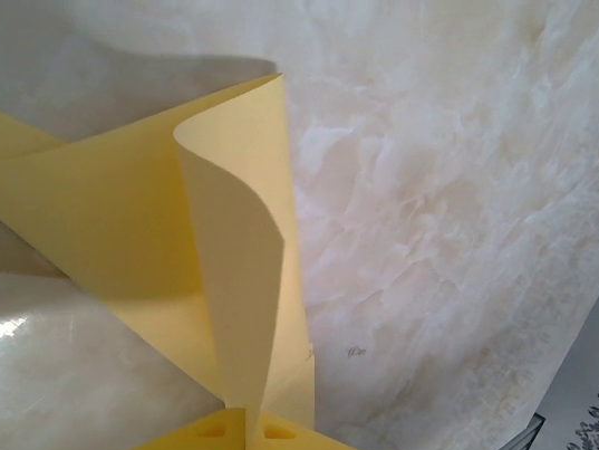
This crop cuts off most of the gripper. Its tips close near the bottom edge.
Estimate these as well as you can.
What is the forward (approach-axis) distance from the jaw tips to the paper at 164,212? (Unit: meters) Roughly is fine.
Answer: Close to 0.03 meters.
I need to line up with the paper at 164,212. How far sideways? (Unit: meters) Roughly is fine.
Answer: 0.02 meters to the left, more or less.
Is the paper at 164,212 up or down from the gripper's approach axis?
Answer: Go up.
